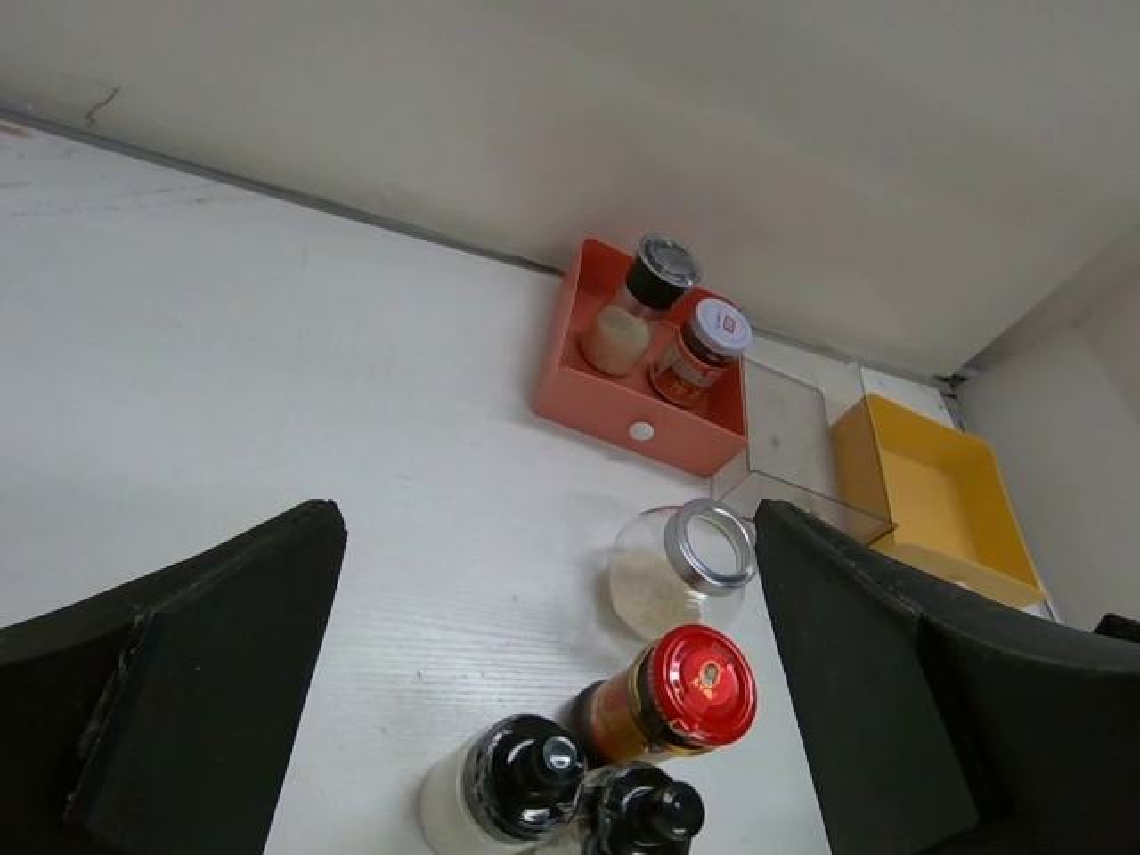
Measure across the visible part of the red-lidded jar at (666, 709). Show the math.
Actual span: about 5.6 cm
Edge pixels: (637, 658), (692, 754)
Span in pixels = sqrt((692 - 637)^2 + (754 - 658)^2) = 111 px
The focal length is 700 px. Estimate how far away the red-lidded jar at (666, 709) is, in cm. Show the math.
Distance from the camera = focal length * actual span / span in pixels = 700 * 5.6 / 111 = 35.3 cm
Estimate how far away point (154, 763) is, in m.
0.083
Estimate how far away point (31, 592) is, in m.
0.386
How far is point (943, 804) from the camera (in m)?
0.078
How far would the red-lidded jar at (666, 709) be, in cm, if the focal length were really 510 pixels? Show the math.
Distance from the camera = focal length * actual span / span in pixels = 510 * 5.6 / 111 = 25.7 cm
